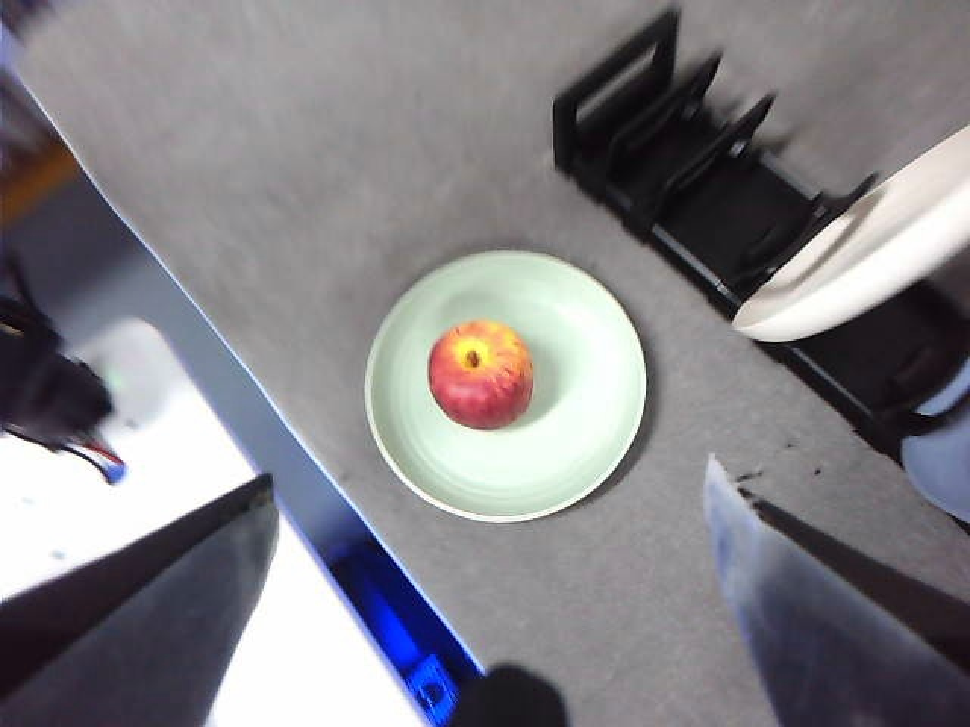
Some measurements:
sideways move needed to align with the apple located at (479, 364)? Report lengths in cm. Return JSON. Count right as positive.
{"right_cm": -1.1}
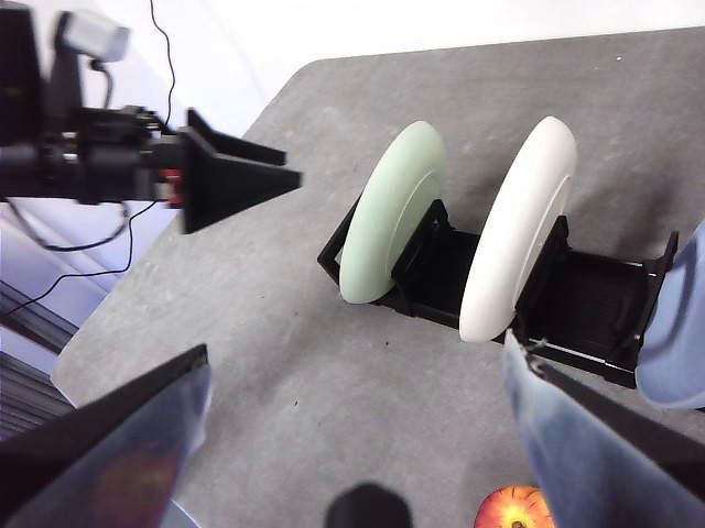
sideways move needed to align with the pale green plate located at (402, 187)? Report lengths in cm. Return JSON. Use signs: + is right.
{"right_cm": 3.7}
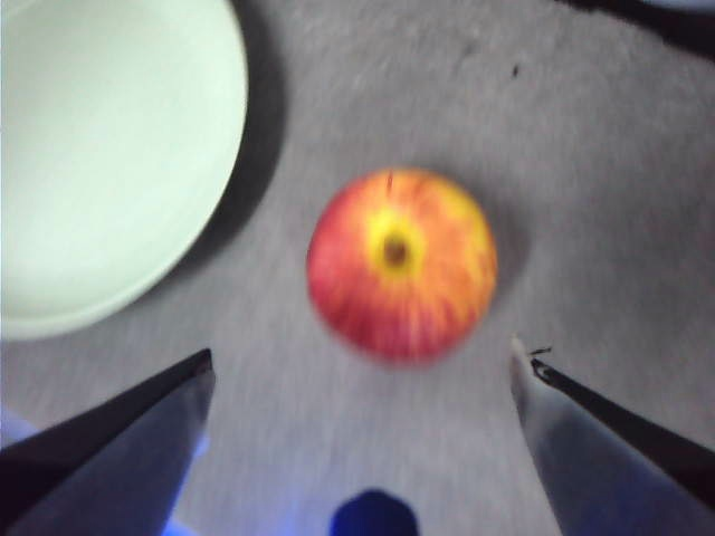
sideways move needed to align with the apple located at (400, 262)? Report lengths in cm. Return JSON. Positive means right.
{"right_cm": 1.3}
